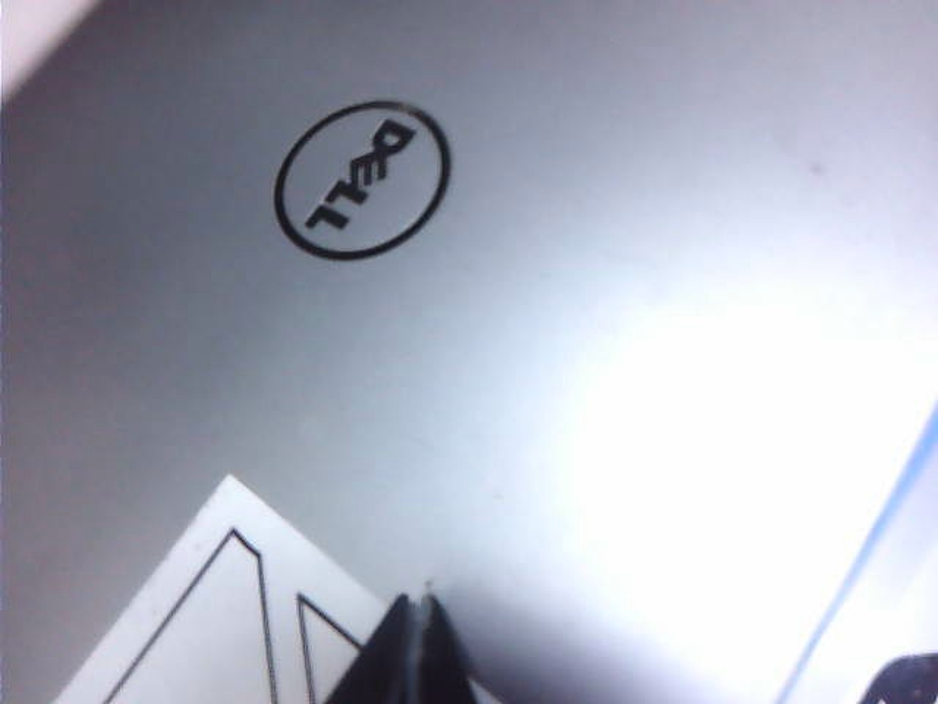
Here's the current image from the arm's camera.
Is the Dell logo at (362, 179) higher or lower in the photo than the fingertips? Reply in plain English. The Dell logo at (362, 179) is higher in the photo.
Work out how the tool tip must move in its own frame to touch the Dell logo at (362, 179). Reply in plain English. For the tool tip to get to the Dell logo at (362, 179), move it 1.9 cm left, 4.0 cm up and 8.8 cm forward.
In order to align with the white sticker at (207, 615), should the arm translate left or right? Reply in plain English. In the photo, the white sticker at (207, 615) is found to the left of the gripper.
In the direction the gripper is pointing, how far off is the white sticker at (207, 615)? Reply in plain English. Looking down the gripper's axis, the fingertips are behind the white sticker at (207, 615) by 1.8 cm.
